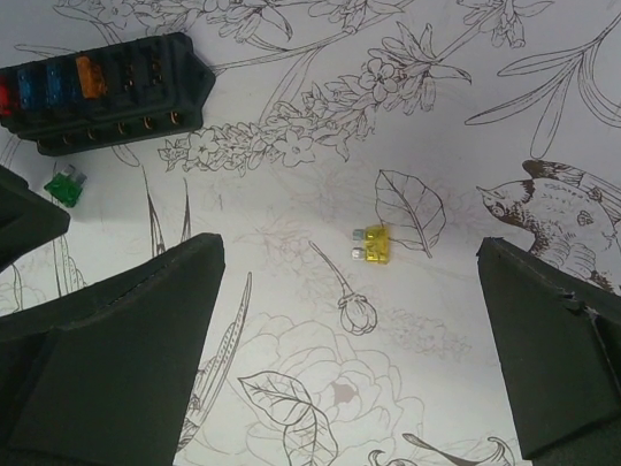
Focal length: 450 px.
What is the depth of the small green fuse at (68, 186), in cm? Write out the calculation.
Physical size ≈ 1.7 cm
Edge pixels: (56, 174), (78, 196)
Size in the image = √((78 - 56)² + (196 - 174)²) = 31 px
Distance from the camera = focal length · physical size / size in the image = 450 · 1.7 / 31 = 24.7 cm
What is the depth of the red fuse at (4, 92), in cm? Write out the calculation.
Physical size ≈ 2.0 cm
Edge pixels: (2, 75), (7, 115)
Size in the image = √((7 - 2)² + (115 - 75)²) = 40 px
Distance from the camera = focal length · physical size / size in the image = 450 · 2.0 / 40 = 22.5 cm
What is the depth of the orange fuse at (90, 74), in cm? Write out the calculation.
Physical size ≈ 2.0 cm
Edge pixels: (86, 56), (96, 97)
Size in the image = √((96 - 86)² + (97 - 56)²) = 42 px
Distance from the camera = focal length · physical size / size in the image = 450 · 2.0 / 42 = 21.4 cm
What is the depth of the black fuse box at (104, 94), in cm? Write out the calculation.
Physical size ≈ 5.0 cm
Edge pixels: (96, 49), (114, 144)
Size in the image = √((114 - 96)² + (144 - 49)²) = 97 px
Distance from the camera = focal length · physical size / size in the image = 450 · 5.0 / 97 = 23.2 cm
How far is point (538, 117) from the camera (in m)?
0.224
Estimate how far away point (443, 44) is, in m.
0.230
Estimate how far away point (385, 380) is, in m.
0.232
